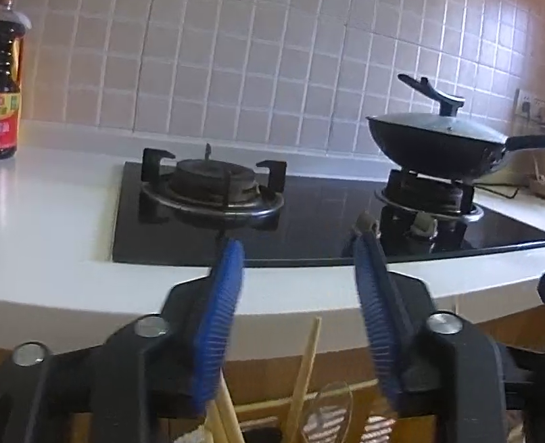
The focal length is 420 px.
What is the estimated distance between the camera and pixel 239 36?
0.82 m

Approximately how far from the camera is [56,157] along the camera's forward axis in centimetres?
69.6

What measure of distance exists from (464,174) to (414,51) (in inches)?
17.73

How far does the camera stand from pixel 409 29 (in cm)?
92.6

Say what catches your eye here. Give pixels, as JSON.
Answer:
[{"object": "clear spoon", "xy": [335, 407]}]

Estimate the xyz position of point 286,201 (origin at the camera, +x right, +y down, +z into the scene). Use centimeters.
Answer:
(2.2, -3.2, 66.4)

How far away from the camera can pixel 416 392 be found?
6.7cm

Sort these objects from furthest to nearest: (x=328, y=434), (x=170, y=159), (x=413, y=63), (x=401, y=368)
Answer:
(x=413, y=63) > (x=170, y=159) > (x=328, y=434) > (x=401, y=368)

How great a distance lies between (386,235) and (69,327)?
0.43 m

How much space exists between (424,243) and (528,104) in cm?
92.7

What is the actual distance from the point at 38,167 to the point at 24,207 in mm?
207

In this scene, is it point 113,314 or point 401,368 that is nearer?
point 401,368

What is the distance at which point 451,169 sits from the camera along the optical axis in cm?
66.5

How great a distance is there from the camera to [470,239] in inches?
23.36

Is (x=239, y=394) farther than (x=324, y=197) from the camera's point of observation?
No

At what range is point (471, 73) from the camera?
3.373ft

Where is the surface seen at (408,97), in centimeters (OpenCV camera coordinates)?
(35.1, -31.1, 99.1)

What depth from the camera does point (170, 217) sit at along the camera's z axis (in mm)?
517
